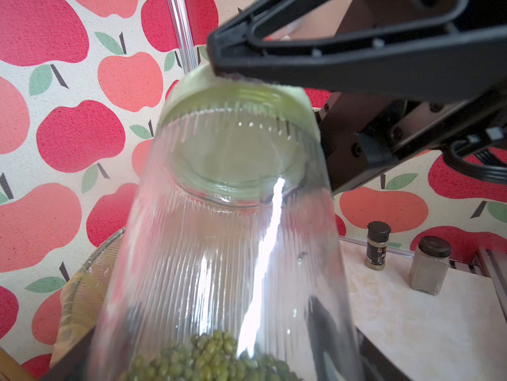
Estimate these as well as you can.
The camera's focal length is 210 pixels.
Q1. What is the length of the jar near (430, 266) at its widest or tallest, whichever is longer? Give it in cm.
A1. 11.0 cm

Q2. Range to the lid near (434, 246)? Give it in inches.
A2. 15.4 in

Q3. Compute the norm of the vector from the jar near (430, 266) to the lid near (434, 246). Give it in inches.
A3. 1.5 in

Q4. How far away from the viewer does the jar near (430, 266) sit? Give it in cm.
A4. 40.0 cm

